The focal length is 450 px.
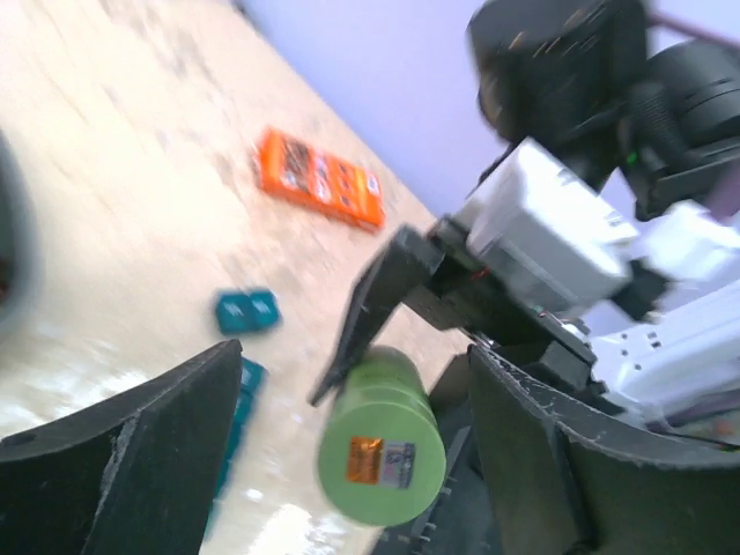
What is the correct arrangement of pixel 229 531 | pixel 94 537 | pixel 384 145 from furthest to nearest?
pixel 384 145
pixel 229 531
pixel 94 537

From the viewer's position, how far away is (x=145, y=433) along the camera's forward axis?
0.281 ft

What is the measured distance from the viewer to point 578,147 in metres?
0.223

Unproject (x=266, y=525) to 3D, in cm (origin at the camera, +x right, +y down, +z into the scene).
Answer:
(-8.7, 19.2, 35.2)

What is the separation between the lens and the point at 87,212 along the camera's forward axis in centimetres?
40.9

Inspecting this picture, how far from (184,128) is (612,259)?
1.774ft

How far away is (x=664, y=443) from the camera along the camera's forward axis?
7.2 cm

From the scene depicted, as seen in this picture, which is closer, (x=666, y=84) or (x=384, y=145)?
(x=666, y=84)

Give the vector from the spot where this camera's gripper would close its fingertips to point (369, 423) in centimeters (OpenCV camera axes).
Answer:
(0.5, 2.9, 2.0)

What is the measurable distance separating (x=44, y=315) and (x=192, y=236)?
0.502 ft

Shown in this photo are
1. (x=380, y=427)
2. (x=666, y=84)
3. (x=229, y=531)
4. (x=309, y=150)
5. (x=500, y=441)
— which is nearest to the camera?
(x=500, y=441)

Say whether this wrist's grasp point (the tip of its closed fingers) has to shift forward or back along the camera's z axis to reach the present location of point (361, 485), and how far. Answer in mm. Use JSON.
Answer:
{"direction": "forward", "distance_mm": 21}

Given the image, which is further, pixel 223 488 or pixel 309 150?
pixel 309 150

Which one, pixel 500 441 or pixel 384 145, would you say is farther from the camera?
pixel 384 145

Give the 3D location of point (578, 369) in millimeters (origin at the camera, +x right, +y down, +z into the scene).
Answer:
(81, 36, 181)

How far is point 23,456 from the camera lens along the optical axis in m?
0.063

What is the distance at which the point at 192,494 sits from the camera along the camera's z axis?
0.109 meters

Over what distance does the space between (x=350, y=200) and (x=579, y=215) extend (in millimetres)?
499

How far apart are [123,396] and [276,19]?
2.856 ft

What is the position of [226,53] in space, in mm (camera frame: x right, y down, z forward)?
(-229, -345, 677)

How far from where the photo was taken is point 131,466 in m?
0.081

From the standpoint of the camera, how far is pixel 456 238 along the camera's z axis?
190mm

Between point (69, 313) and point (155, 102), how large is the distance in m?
0.303

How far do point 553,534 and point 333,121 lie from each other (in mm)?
744

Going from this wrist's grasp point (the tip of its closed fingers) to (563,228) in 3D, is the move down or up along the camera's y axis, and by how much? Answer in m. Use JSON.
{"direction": "up", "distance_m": 0.039}

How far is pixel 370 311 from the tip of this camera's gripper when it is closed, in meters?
0.064

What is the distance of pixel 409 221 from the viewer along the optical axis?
710 mm
